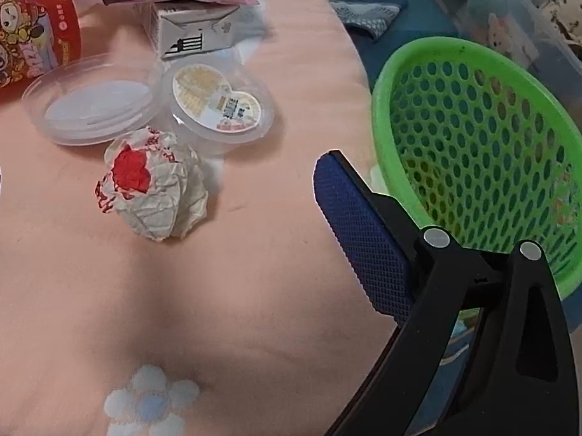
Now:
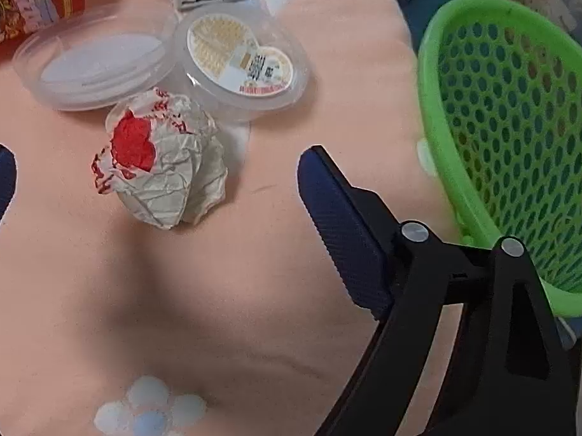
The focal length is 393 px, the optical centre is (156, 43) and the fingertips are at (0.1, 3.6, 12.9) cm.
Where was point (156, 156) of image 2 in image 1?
[151, 181]
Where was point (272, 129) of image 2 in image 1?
[243, 159]
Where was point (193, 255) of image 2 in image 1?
[182, 262]
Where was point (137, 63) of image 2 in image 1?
[132, 106]
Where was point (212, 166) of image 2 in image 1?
[195, 189]
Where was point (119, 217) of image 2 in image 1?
[120, 232]
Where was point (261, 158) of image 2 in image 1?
[235, 183]
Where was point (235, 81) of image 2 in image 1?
[212, 120]
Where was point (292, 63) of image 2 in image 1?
[260, 105]
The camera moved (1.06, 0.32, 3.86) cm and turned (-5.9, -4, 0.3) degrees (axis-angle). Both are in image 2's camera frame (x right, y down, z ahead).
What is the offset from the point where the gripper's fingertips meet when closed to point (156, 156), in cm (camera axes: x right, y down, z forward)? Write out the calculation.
Same point in image 1: (151, 181)
Lens distortion: small
Corrected for the turn = (151, 181) rotated by (5.9, 4, -0.3) degrees = (179, 137)
Disparity in x = 179 − 156 = 23 px
Pixels from centre = 179 − 156 = 23 px
Depth = (focal length × move right − pixels from centre × move ahead) ÷ disparity = (393 × 1.06 − 23 × 3.86) ÷ 23 = (416.58 − 88.78) ÷ 23 = 327.8 ÷ 23 = 14.3 cm
Right of the camera ≈ 0.0 cm
Down from the camera ≈ 4.3 cm
From the fingertips = (right, down, depth) − fingertips = (0.0, 4.3, 14.3) − (0.1, 3.6, 12.9) = (-0.1, 0.7, 1.4) cm
Is that point where the fingertips would close? maybe
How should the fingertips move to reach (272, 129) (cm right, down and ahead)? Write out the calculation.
Same point in image 1: (243, 159)
Lens distortion: too large to triangulate
Depth ≈ 19.6 cm
Right of the camera ≈ 6.1 cm
Down from the camera ≈ 4.5 cm
From the fingertips = (right, down, depth) − fingertips = (6.1, 4.5, 19.6) − (0.1, 3.6, 12.9) = (6.0, 0.9, 6.7) cm
Is that point where the fingertips would close? no
